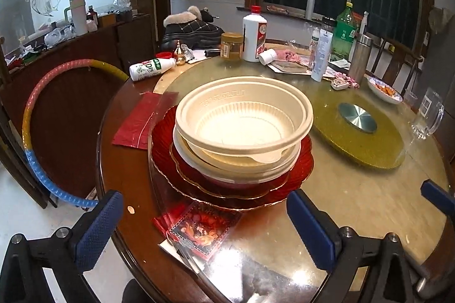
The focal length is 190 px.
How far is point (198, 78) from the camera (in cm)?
51.4
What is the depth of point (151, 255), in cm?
19.4
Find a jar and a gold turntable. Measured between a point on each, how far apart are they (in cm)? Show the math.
Jar: at (232, 45), depth: about 53.7 cm
Gold turntable: at (371, 142), depth: about 30.8 cm
Gap in the image plane: about 40.3 cm
Depth gap = 53.7 - 30.8 = 22.9 cm
Straight-line distance = sqrt(gap in the image plane^2 + depth gap^2) = sqrt(40.3^2 + 22.9^2) = 46.4 cm
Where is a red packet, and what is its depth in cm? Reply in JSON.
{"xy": [201, 229], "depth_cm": 19.3}
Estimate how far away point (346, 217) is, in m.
0.216
